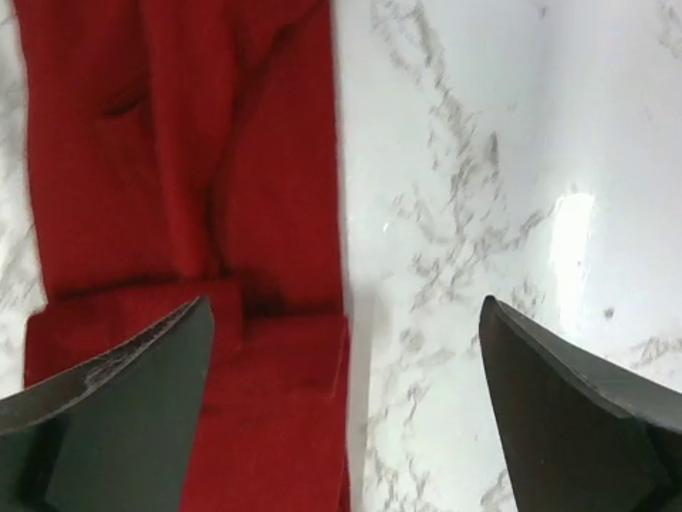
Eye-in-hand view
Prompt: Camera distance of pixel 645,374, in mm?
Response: 264

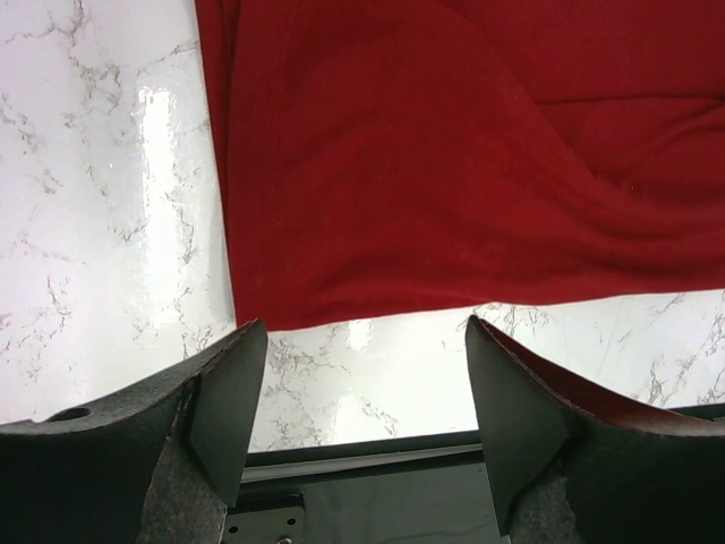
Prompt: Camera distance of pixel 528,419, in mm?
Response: 91

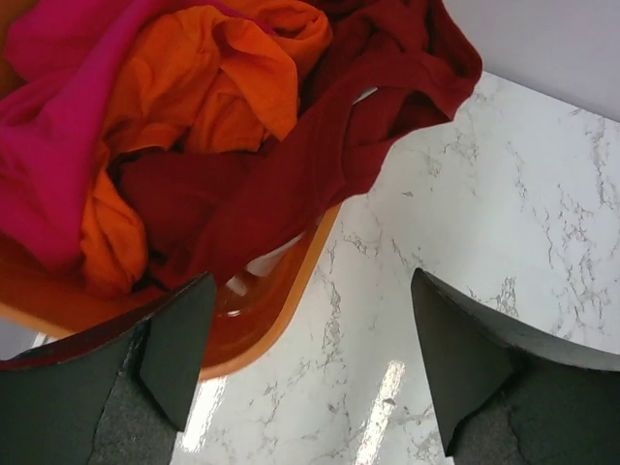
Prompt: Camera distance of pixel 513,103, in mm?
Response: 443

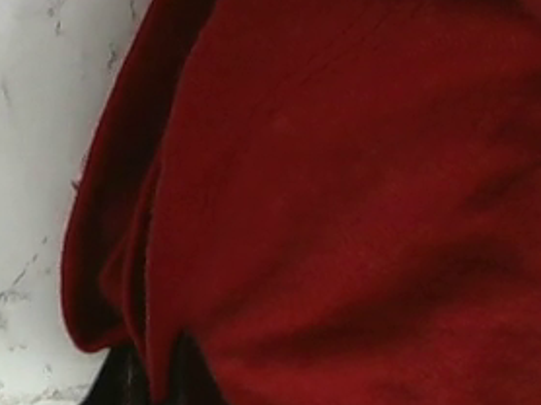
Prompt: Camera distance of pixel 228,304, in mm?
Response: 140

